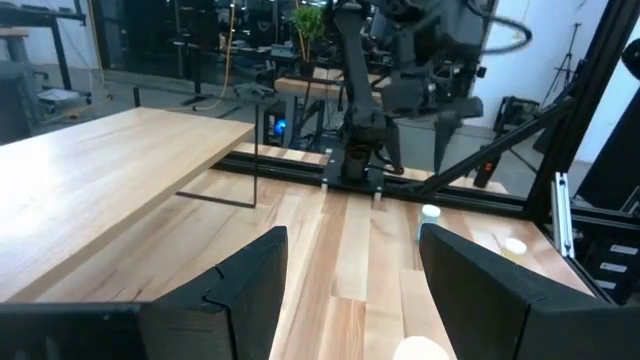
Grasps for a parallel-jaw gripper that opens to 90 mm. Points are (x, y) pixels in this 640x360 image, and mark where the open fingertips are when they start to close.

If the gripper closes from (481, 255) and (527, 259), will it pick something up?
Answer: Yes

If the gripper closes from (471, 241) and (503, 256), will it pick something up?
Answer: No

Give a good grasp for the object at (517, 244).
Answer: [[490, 255], [525, 270]]

